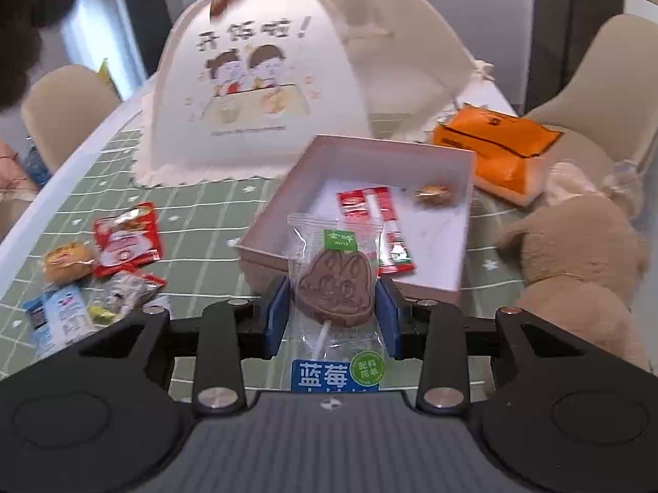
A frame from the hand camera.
If the red snack packet seen at [128, 241] were packed so it is in the same image column as the small brown snack seen at [333, 291], would that mean pushing it right?
Yes
If only a small patch of counter is free, is the small brown snack seen at [333, 291] the better one to put there rather than the red snack packet seen at [128, 241]?
Yes
For a product photo, which of the red snack packet seen at [128, 241] or the small brown snack seen at [333, 291] would need the bigger light tent?
The red snack packet
To stop the small brown snack seen at [333, 291] from being pushed sideways into the red snack packet seen at [128, 241], which side of the small brown snack seen at [333, 291] should a stopper go on, right or left, as the camera sees it?
Left
Should the photographer's focus distance for the red snack packet seen at [128, 241] be set farther or nearer compared with that for the small brown snack seen at [333, 291]?
Farther
A rope from the camera is just long enough to reach the red snack packet seen at [128, 241]. Would it reach the small brown snack seen at [333, 291] too?
Yes
